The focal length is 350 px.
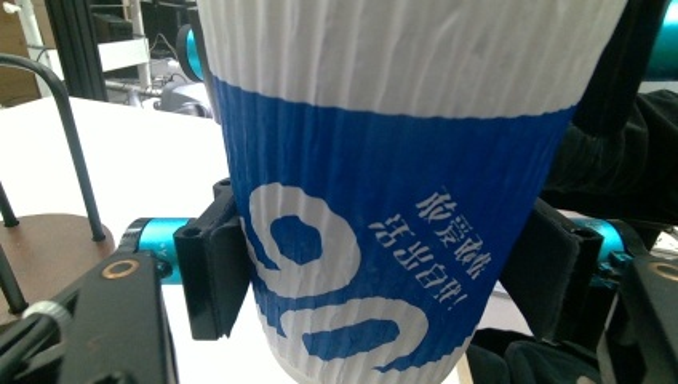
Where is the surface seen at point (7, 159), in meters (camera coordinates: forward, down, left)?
(0.343, -0.033, 0.330)

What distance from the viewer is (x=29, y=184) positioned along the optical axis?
12.28 inches

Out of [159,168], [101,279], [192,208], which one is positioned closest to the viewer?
[101,279]

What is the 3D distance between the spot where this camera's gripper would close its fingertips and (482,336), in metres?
0.359

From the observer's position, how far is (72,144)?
0.698 ft

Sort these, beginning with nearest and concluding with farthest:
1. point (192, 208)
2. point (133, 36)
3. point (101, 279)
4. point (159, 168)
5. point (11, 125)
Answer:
point (101, 279) → point (192, 208) → point (159, 168) → point (11, 125) → point (133, 36)

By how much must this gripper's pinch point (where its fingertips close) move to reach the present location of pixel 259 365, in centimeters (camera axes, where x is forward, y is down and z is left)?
(8.2, 9.1, 5.4)

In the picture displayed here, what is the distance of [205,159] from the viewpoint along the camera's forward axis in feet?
1.320

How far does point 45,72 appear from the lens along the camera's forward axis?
0.194 m

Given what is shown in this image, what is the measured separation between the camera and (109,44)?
2039mm

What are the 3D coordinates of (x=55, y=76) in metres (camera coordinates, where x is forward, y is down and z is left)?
(0.197, -0.066, 0.163)

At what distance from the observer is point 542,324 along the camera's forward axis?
7.9 cm

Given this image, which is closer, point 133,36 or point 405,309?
point 405,309

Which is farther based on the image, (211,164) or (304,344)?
(211,164)

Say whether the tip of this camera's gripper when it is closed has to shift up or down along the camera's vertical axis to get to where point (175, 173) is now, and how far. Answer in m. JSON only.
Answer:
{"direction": "up", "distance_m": 0.027}

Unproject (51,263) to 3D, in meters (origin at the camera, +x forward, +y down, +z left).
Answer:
(0.224, 0.046, 0.187)

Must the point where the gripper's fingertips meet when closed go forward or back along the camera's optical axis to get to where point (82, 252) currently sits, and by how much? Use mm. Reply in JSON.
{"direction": "forward", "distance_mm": 122}

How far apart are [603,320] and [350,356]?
0.056 metres

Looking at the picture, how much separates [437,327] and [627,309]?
0.036 metres

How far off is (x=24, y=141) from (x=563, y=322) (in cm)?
50.3

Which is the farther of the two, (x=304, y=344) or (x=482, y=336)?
(x=482, y=336)

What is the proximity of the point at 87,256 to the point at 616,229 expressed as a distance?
282 mm

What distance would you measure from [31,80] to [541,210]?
244.7 centimetres

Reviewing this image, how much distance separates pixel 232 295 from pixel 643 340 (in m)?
0.079

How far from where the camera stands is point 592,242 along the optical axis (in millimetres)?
70

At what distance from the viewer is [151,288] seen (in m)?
0.060

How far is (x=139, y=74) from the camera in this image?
2414 mm
